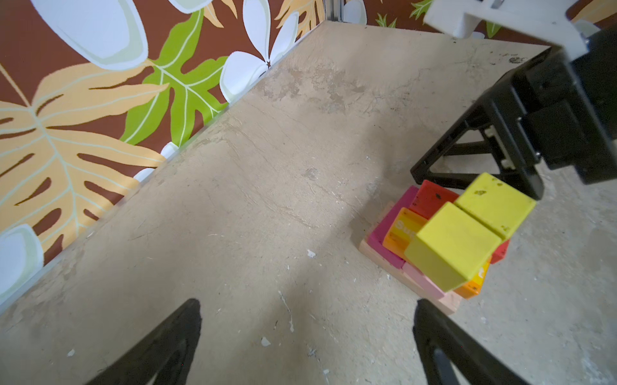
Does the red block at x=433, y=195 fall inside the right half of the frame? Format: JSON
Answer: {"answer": "yes"}
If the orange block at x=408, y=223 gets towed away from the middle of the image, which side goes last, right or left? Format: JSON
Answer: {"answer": "left"}
